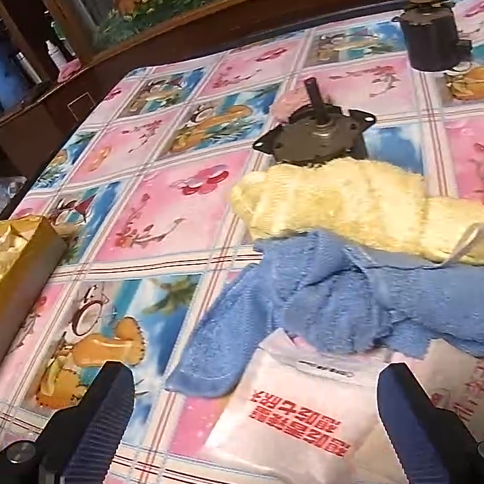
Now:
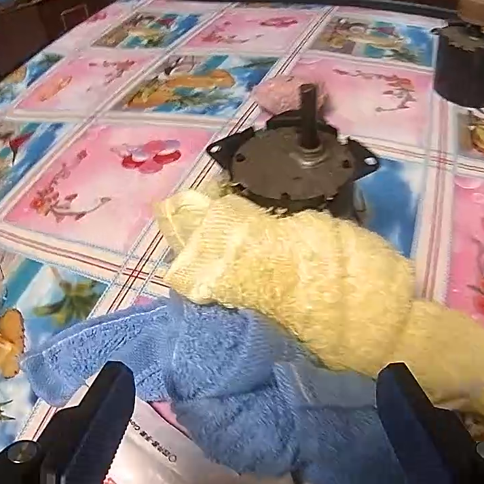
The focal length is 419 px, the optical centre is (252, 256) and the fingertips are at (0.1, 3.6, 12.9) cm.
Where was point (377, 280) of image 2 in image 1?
[396, 187]
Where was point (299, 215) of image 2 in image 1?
[331, 162]
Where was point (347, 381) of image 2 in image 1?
[400, 257]
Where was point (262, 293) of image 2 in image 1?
[320, 216]
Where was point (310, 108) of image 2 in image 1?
[316, 96]
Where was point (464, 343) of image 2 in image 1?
[478, 216]
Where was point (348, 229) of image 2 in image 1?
[367, 162]
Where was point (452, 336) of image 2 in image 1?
[467, 214]
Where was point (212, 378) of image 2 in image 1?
[304, 271]
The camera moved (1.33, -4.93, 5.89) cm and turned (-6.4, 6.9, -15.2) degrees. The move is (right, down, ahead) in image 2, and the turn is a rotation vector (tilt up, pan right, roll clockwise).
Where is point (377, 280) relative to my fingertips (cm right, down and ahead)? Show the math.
In image 1: (396, 187)
Lens distortion: small
With the camera's turn undone = (396, 187) rotated by (6.4, -6.9, 15.2) degrees = (363, 175)
Parallax in y = 175 - 280 = -105 px
Pixels from centre = 175 - 256 = -81 px
Depth = (focal length * move down - pixels from centre * move ahead) / parallax = (419 * (-4.93) - (-81) * 5.89) / (-105) = (-2065.67 - (-477.09)) / (-105) = -1588.58 / (-105) = 15.1 cm
Right of the camera = (x - centre x) * depth / focal length = (377 - 252) * 15.1 / 419 = 4.5 cm
Down from the camera = (y - centre y) * depth / focal length = (280 - 256) * 15.1 / 419 = 0.9 cm
From the fingertips = (right, down, depth) - fingertips = (4.5, 0.9, 15.1) - (0.1, 3.6, 12.9) = (4.4, -2.7, 2.2) cm
Between the fingers? no
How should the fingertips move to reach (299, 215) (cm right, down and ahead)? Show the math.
In image 1: (331, 162)
Lens distortion: small
With the camera's turn undone = (331, 162) rotated by (6.4, -6.9, 15.2) degrees = (310, 132)
Parallax in y = 132 - 215 = -83 px
Pixels from centre = 132 - 256 = -124 px
Depth = (focal length * move down - pixels from centre * move ahead) / parallax = (419 * (-4.93) - (-124) * 5.89) / (-83) = (-2065.67 - (-730.36)) / (-83) = -1335.31 / (-83) = 16.1 cm
Right of the camera = (x - centre x) * depth / focal length = (299 - 252) * 16.1 / 419 = 1.8 cm
Down from the camera = (y - centre y) * depth / focal length = (215 - 256) * 16.1 / 419 = -1.6 cm
From the fingertips = (right, down, depth) - fingertips = (1.8, -1.6, 16.1) - (0.1, 3.6, 12.9) = (1.7, -5.2, 3.2) cm
Between the fingers? no
